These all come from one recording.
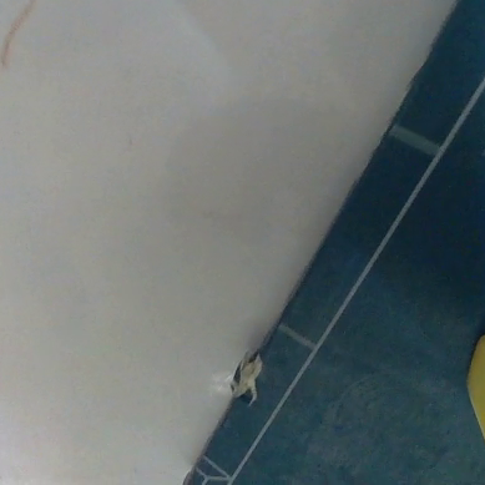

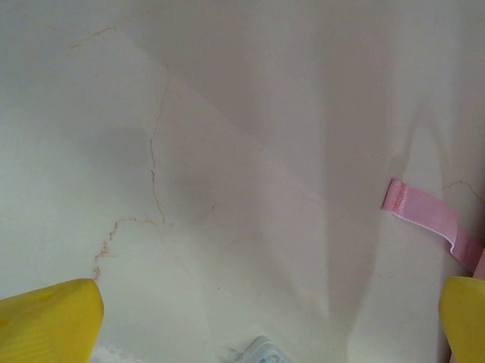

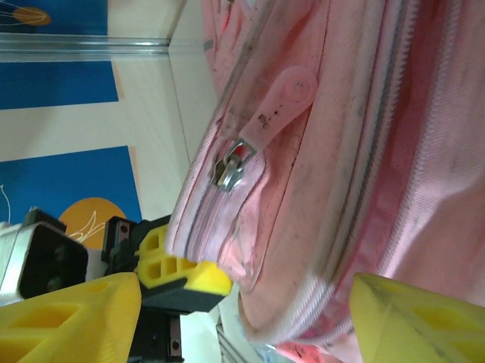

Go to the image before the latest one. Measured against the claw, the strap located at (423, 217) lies right.
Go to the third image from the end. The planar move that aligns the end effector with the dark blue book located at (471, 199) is 4.3 centimeters to the right and 3.2 centimeters up.
